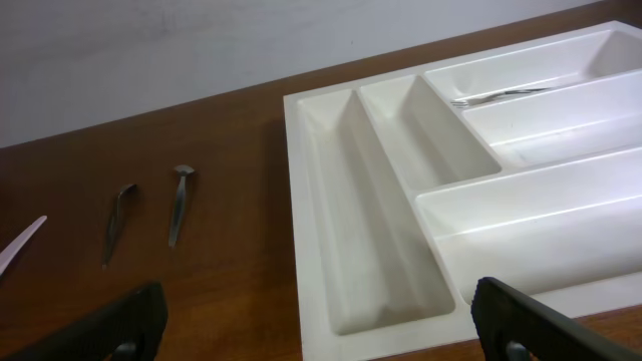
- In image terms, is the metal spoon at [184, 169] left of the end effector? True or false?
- True.
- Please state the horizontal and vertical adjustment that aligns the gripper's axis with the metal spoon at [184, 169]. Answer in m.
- Move the gripper 0.182 m left and 0.102 m down.
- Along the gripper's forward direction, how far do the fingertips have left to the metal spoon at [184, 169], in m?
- 0.318 m along the approach axis.
